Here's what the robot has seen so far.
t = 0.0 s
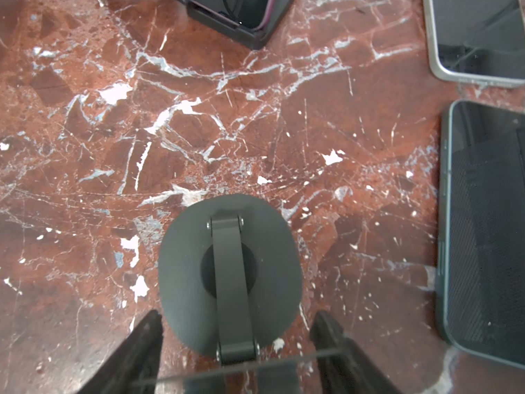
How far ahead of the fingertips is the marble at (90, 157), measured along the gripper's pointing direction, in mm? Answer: 86 mm
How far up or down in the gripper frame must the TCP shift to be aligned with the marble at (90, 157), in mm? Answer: up by 34 mm
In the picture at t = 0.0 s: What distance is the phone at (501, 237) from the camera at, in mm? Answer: 141 mm
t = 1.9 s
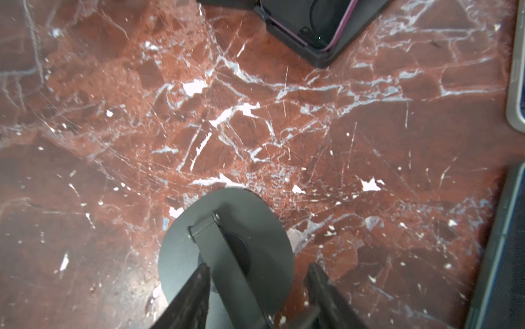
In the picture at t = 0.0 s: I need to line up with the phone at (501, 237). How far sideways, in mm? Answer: right by 162 mm
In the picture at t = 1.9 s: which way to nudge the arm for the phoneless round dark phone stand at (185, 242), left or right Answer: left
